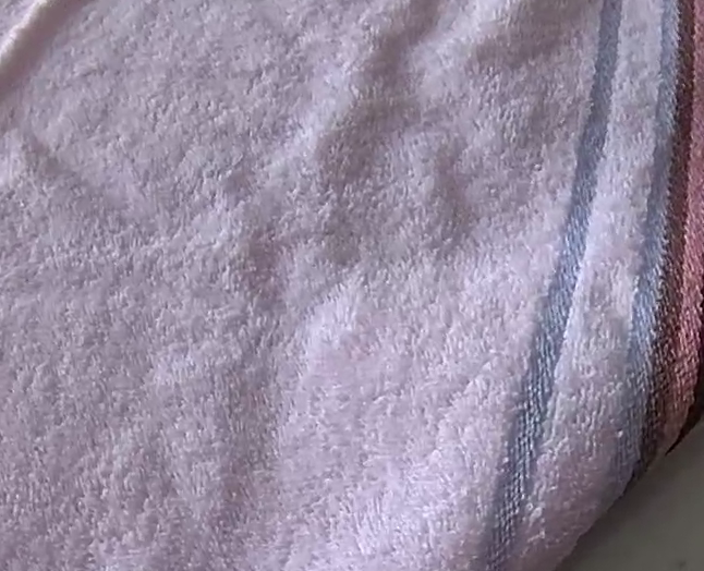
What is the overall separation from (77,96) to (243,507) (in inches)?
6.98

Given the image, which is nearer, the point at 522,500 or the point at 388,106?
the point at 522,500

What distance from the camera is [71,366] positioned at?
0.22 metres

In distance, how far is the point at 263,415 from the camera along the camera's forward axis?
198 mm

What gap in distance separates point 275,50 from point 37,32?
11.7 cm

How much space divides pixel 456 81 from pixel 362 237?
6.6 centimetres

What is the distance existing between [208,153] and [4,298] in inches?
3.04

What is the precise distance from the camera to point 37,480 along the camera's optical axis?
0.20 m

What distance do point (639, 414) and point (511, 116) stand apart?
103mm

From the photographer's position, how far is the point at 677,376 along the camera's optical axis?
181mm

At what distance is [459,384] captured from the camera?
19.2cm

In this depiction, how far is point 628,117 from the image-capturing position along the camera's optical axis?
0.23 meters

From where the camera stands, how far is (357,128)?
0.25m

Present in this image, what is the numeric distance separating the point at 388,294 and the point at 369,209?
0.03 meters

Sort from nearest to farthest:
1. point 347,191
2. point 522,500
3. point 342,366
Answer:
point 522,500
point 342,366
point 347,191

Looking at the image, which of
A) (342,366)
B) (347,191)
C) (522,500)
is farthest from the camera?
(347,191)

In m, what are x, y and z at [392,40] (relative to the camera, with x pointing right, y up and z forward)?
(0.012, 0.084, 0.268)

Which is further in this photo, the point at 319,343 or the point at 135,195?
the point at 135,195

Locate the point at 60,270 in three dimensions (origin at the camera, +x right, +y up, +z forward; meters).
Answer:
(-0.089, 0.008, 0.239)

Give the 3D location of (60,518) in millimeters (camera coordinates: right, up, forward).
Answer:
(-76, -56, 193)

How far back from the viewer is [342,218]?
0.748ft

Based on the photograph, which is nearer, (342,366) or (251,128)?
(342,366)

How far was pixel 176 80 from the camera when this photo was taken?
27.8 centimetres
